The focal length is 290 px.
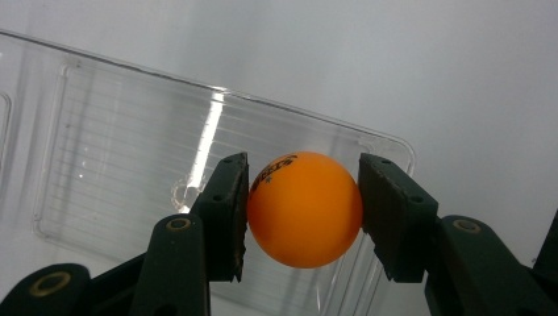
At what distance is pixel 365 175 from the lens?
9.0 centimetres

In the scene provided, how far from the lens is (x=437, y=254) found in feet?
0.216

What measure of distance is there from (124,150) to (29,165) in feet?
0.299

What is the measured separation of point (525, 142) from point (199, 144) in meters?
0.230

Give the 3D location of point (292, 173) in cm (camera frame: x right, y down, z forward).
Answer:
(0.4, 0.4, 7.9)

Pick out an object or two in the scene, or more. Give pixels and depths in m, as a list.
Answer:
- orange ball [303, 210]: 0.073 m

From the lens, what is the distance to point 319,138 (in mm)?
208

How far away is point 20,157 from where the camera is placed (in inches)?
9.59

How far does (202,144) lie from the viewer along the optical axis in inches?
8.66

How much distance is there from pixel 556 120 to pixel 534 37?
0.185 feet

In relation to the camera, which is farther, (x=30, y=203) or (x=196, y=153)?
(x=30, y=203)

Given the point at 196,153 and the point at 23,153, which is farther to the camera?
the point at 23,153

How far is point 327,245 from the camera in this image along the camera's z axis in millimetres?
74

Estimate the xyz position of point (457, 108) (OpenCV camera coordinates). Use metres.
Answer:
(0.123, -0.034, 0.196)

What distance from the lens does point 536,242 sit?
0.643 feet

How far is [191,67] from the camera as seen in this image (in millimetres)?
217

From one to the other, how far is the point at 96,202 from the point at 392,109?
9.67 inches
